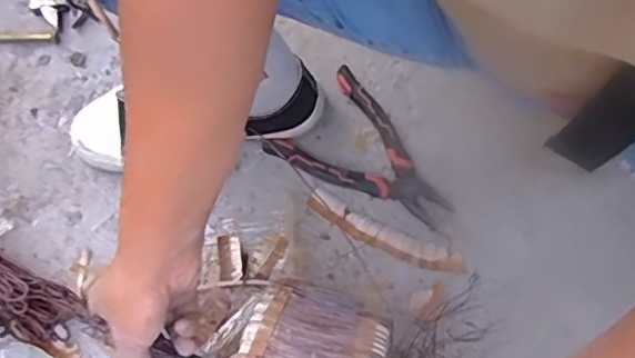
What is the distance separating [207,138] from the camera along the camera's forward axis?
38.4 centimetres

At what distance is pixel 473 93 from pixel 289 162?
19.7 centimetres

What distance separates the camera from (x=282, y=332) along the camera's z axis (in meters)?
0.427

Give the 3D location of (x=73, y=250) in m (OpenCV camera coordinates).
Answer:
(-0.239, 0.070, 0.615)

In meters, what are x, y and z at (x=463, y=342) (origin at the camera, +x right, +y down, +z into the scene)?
(0.130, 0.146, 0.559)

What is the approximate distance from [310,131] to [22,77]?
33.1cm

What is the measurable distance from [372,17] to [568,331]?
1.100ft

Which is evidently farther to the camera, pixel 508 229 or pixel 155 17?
pixel 508 229

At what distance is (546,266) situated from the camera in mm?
583

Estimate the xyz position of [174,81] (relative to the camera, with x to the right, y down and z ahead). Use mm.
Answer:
(-81, -55, 357)

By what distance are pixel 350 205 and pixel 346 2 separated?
0.806 ft

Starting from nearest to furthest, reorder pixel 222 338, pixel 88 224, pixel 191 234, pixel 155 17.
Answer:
1. pixel 155 17
2. pixel 191 234
3. pixel 222 338
4. pixel 88 224

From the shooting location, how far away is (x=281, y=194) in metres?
0.624

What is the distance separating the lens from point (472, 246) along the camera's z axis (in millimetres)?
589

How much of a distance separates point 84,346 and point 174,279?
0.197 meters

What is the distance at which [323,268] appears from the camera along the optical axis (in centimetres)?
59.8

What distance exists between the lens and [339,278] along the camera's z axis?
596 millimetres

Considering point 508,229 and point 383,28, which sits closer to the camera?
point 383,28

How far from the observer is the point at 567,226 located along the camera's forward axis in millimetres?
597

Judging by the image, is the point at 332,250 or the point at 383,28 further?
the point at 332,250

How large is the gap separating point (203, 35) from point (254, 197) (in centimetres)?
30.3

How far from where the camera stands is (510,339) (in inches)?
21.88

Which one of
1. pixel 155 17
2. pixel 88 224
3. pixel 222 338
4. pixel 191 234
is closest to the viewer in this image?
pixel 155 17
